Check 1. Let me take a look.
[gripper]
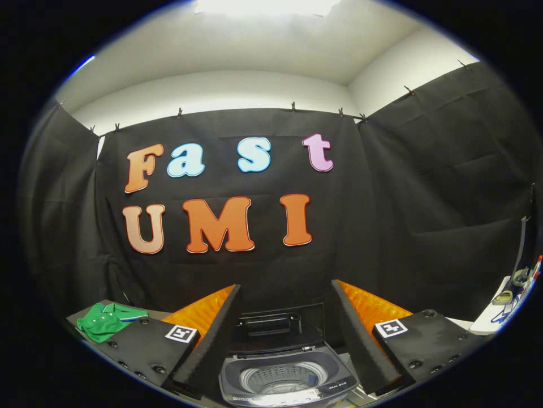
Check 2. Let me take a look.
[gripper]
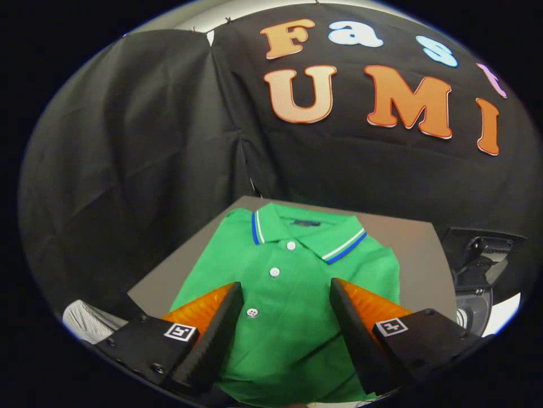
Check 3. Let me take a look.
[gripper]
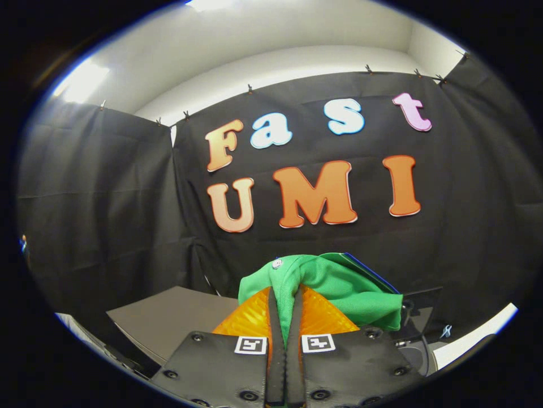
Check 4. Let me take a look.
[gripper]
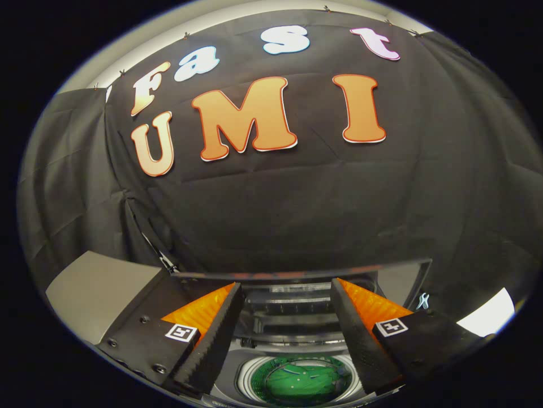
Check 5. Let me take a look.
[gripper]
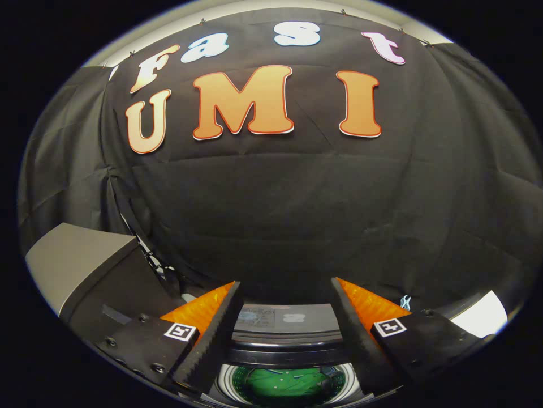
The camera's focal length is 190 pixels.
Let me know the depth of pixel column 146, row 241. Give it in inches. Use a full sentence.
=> The camera is separated from pixel column 146, row 241 by 36.2 in.
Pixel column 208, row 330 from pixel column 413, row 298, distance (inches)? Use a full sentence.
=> The vector from pixel column 208, row 330 to pixel column 413, row 298 has a length of 51.6 in.
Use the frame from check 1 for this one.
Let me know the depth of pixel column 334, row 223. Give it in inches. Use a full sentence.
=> The distance from the camera to pixel column 334, row 223 is 41.0 in.
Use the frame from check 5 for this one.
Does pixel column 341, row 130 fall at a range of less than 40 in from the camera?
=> yes
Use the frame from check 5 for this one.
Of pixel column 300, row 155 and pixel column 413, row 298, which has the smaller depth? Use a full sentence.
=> Weighing pixel column 300, row 155 against pixel column 413, row 298 for camera distance, the nearer is pixel column 300, row 155.
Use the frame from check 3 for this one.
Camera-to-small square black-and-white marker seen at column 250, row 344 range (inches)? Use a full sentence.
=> The z-distance from the camera to the small square black-and-white marker seen at column 250, row 344 is 2.2 in.
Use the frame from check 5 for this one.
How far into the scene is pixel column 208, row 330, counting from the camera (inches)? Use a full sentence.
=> The image puts pixel column 208, row 330 at a depth of 2.9 in.
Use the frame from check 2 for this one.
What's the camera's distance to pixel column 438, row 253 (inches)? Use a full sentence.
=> Judging by eye, pixel column 438, row 253 is 7.4 in from the camera.
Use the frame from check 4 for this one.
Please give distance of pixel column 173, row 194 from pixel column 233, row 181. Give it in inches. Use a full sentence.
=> The distance from pixel column 173, row 194 to pixel column 233, row 181 is 13.2 in.
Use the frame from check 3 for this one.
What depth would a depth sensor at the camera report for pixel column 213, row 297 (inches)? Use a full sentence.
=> Pixel column 213, row 297 is at a depth of 17.9 in.
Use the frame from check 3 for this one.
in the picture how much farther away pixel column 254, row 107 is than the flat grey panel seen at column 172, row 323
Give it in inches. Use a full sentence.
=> With the flat grey panel seen at column 172, row 323 set to zero depth, pixel column 254, row 107 sits at 29.9 in.
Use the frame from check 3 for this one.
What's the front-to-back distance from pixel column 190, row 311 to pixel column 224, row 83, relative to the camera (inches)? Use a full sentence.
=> Depth-wise, pixel column 224, row 83 exceeds pixel column 190, row 311 by 36.1 in.
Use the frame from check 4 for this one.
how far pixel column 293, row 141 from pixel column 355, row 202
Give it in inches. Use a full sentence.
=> Pixel column 355, row 202 lies at a distance from pixel column 293, row 141 of about 13.0 in.
